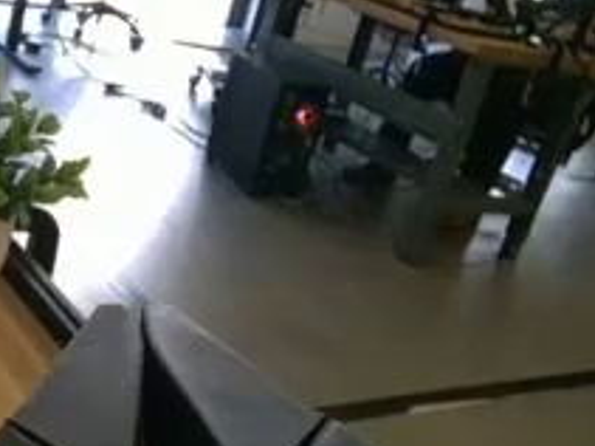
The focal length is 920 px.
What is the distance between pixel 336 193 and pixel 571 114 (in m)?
0.974

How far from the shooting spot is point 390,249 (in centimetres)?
371.1

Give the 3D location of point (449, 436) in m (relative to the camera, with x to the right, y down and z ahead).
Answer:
(0.375, 0.550, 2.550)

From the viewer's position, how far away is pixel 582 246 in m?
4.463

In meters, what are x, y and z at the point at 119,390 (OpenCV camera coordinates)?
(-0.016, 0.015, 0.081)

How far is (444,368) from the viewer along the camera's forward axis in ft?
9.561

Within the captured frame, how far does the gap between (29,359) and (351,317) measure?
2.423 metres

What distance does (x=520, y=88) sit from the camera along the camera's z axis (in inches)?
142.41

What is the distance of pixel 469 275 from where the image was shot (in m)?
3.705

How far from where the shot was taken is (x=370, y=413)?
2.528m

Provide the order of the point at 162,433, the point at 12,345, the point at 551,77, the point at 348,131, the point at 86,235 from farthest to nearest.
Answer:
the point at 348,131 → the point at 551,77 → the point at 86,235 → the point at 12,345 → the point at 162,433

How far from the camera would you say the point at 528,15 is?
145.20 inches

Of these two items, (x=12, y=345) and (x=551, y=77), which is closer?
(x=12, y=345)

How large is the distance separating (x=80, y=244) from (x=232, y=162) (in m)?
1.115

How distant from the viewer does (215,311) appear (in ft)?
9.109

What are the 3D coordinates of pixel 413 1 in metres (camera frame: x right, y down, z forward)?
(0.413, -0.831, 3.615)

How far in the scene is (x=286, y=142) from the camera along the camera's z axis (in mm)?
3811

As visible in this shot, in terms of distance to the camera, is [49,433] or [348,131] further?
[348,131]

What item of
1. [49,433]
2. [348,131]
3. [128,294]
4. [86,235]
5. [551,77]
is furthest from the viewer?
[348,131]

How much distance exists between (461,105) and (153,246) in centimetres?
123.1

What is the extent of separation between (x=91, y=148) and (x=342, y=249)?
111.9 centimetres

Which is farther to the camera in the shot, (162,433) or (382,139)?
(382,139)

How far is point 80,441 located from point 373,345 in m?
2.870
